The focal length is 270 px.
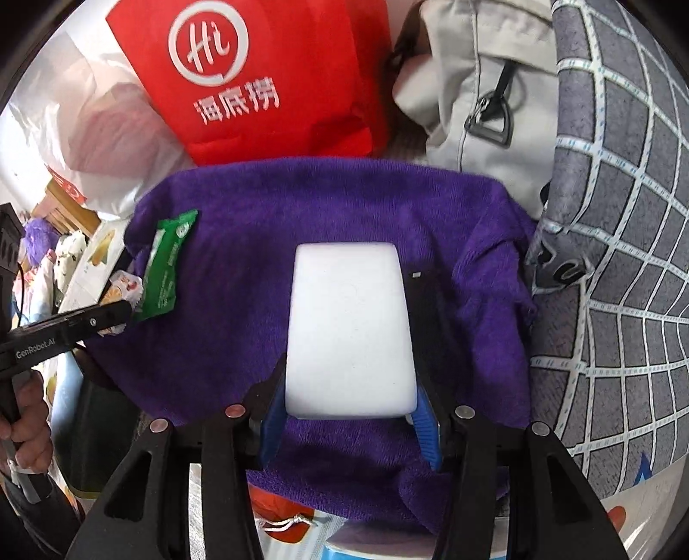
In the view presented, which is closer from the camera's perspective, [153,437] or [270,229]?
[153,437]

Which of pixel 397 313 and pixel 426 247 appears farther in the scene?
pixel 426 247

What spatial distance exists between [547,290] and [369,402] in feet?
0.352

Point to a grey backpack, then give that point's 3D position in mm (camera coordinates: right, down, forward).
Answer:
(482, 86), at (87, -137, 119)

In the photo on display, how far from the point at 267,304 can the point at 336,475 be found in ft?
0.381

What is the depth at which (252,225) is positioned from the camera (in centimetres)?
20.9

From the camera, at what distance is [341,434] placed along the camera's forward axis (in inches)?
5.08

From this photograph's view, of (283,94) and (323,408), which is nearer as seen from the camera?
(323,408)

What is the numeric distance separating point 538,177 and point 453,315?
115 millimetres

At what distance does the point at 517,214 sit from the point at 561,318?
7.3 centimetres

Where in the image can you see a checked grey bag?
[611, 257]

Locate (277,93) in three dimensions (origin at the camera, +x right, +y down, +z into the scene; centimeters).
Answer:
(-5.5, -15.2, 15.5)

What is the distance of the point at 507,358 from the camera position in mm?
107

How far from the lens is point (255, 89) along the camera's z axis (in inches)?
5.99

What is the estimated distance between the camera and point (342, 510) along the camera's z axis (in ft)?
0.279

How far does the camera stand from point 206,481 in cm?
4.1

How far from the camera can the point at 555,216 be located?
0.095 m

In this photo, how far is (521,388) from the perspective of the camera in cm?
9.9

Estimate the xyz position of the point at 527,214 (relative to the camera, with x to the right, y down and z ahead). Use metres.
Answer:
(0.121, -0.053, 0.146)

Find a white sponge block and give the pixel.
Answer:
(349,327)
